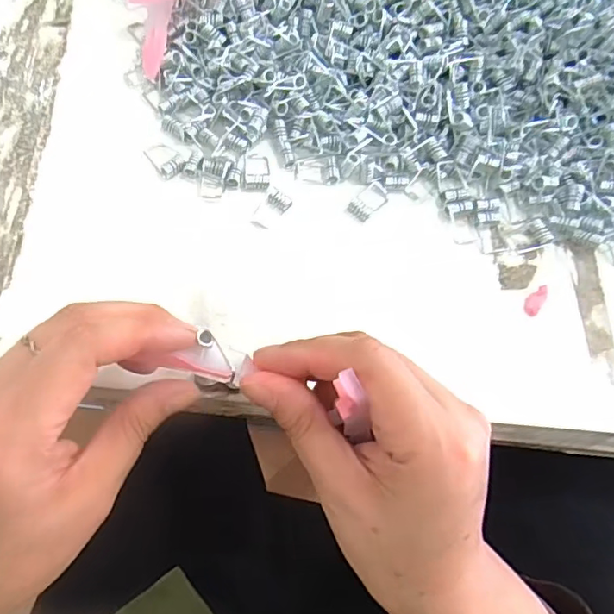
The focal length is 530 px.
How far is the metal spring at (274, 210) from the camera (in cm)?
28.1
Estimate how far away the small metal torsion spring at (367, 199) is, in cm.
28.4
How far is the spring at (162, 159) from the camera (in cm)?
29.0
